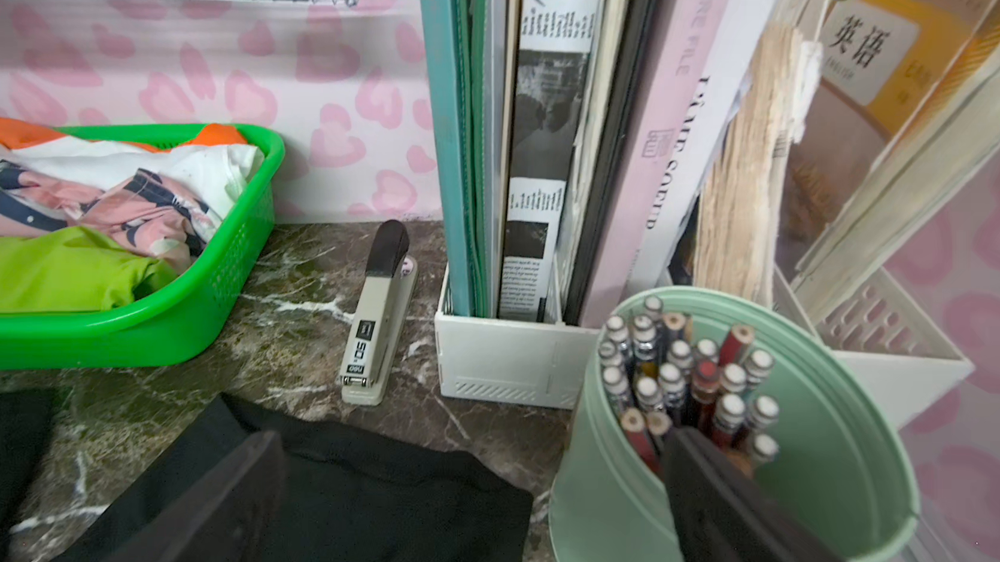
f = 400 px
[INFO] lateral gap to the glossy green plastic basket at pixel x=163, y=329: Left 231 mm.
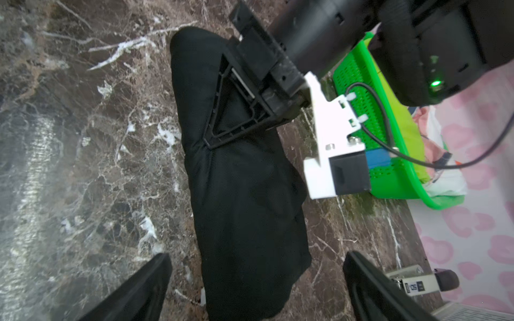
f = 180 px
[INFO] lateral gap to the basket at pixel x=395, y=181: Right 248 mm.
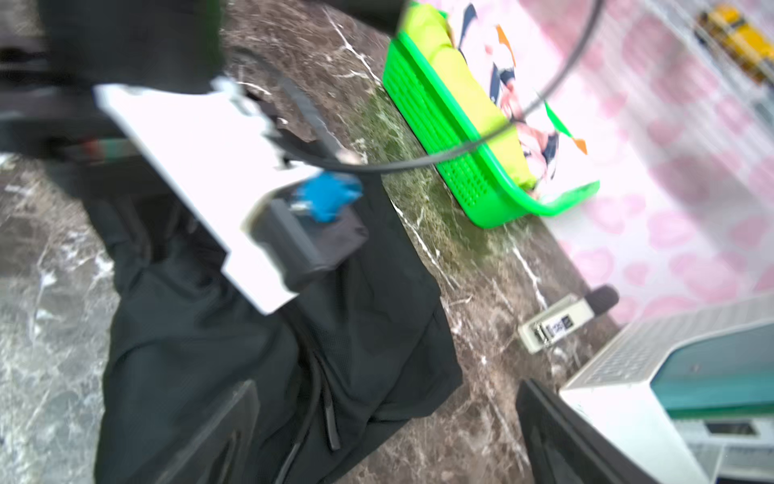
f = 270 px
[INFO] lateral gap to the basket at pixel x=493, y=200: Right 136 mm.
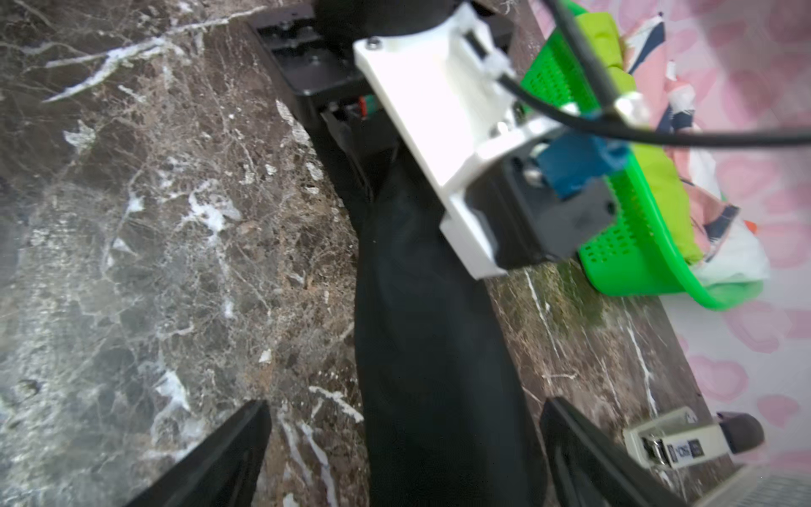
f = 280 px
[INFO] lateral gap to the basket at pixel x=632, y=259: Right 232 mm.
